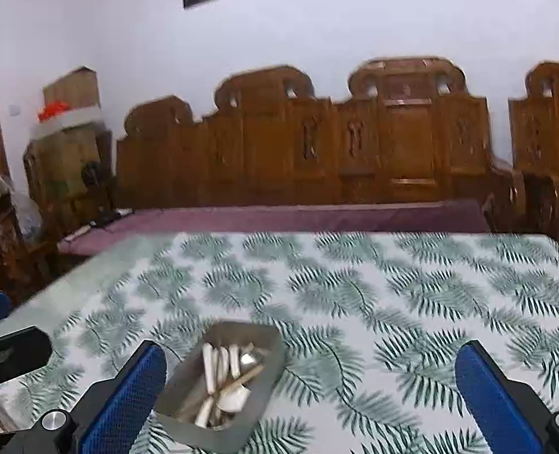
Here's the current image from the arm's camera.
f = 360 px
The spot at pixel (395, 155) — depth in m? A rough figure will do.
1.5 metres from the camera.
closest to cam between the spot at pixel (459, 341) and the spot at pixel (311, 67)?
The spot at pixel (459, 341) is closest.
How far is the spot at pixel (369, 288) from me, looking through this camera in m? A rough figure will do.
The spot at pixel (369, 288) sits about 0.7 metres away.
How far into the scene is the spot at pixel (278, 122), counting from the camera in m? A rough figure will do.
It's 1.7 metres away.
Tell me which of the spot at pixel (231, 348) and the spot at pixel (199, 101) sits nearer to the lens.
The closer one is the spot at pixel (231, 348).
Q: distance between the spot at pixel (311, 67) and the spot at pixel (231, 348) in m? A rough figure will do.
Around 1.4 metres.
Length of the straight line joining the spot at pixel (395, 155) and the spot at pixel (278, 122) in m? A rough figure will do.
It comes to 0.6 metres.
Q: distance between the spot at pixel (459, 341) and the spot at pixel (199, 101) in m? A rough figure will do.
Around 1.8 metres.
